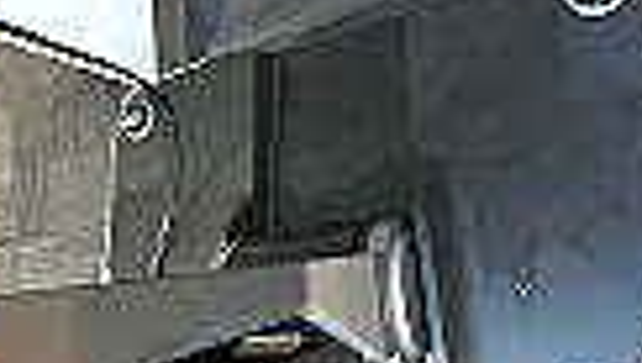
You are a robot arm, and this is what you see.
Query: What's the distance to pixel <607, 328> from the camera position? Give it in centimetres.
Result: 33.8
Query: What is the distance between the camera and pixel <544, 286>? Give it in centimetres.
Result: 36.3
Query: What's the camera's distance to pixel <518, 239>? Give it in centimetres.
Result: 37.9
